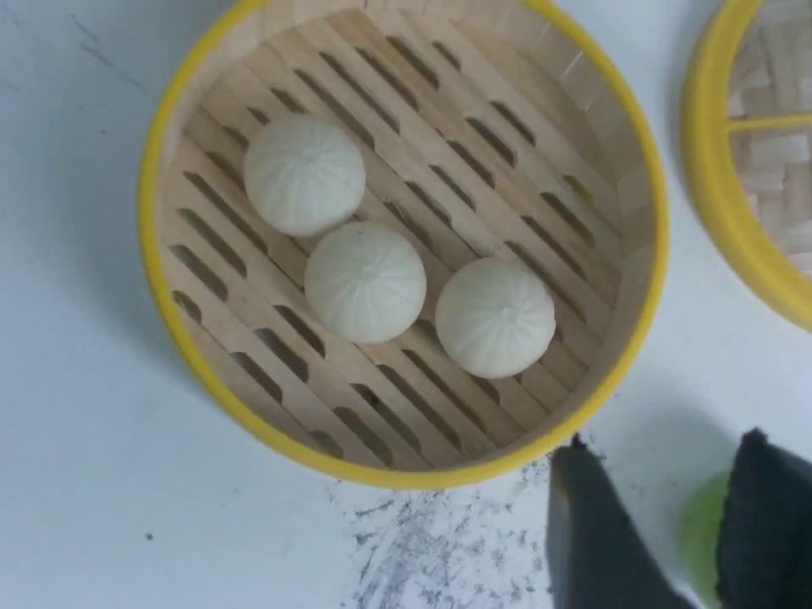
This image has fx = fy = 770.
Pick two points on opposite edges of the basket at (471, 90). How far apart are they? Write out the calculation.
Physical span: about 21.2 cm
Opposite edges: (141, 244), (666, 244)
Apparent span = 666 - 141 = 525 px
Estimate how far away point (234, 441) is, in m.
0.363
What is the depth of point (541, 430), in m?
0.317
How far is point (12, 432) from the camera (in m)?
0.353
